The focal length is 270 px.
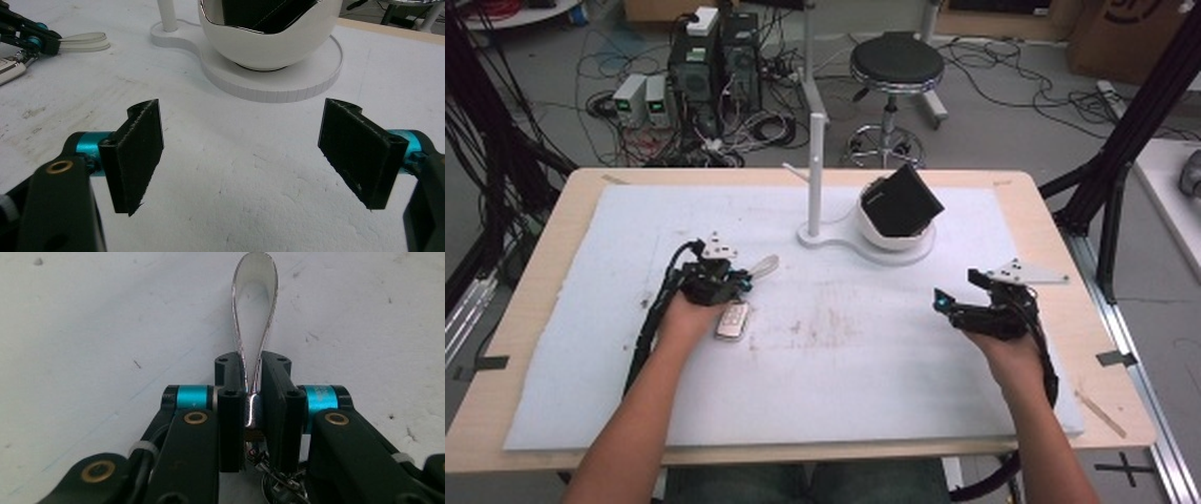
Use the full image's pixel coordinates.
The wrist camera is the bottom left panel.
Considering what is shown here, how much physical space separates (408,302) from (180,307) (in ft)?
0.374

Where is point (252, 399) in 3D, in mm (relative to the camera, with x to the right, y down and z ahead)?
(10, 7, 94)

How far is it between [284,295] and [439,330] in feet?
0.238

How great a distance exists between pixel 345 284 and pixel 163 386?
0.106 m

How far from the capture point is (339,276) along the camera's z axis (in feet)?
0.471

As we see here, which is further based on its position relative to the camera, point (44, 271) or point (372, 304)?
point (44, 271)

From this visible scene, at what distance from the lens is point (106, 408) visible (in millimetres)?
113

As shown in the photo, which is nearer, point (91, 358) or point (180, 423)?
point (180, 423)

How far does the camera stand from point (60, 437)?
4.23 inches

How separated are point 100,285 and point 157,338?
0.052m

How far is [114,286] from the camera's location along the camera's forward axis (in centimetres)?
14.8

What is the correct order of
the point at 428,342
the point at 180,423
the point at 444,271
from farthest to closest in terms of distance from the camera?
1. the point at 444,271
2. the point at 428,342
3. the point at 180,423

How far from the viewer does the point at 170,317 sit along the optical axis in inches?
5.33

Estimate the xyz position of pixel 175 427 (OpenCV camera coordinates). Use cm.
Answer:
(-1.2, 1.2, 6.8)

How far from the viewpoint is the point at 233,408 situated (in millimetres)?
77

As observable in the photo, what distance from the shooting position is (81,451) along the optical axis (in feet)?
0.343

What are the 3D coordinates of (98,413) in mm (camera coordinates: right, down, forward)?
(-51, 14, 112)

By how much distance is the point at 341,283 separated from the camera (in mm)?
141

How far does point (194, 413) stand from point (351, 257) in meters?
0.135

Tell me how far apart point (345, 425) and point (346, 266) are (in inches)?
4.52

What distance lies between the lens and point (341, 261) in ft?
0.489

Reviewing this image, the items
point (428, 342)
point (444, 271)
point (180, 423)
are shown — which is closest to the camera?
point (180, 423)

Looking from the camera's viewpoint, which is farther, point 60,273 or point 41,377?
point 60,273
